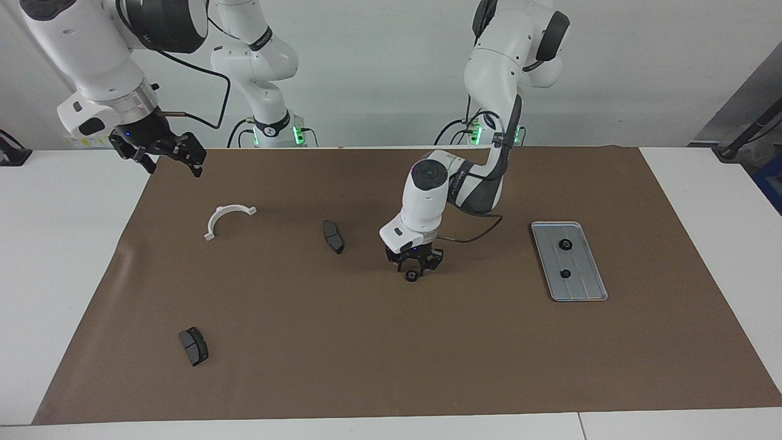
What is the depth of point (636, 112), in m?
1.972
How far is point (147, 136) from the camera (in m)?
0.609
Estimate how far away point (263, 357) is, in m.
0.843
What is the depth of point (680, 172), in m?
1.212
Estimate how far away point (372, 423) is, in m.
0.773
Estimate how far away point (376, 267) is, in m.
0.984
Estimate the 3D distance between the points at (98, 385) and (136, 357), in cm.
8.3
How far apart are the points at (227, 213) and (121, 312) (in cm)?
34.6
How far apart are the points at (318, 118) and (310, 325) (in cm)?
129.8
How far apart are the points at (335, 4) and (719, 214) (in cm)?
150.1
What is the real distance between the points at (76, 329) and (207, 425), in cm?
40.4
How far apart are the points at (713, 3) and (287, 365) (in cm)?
208.5
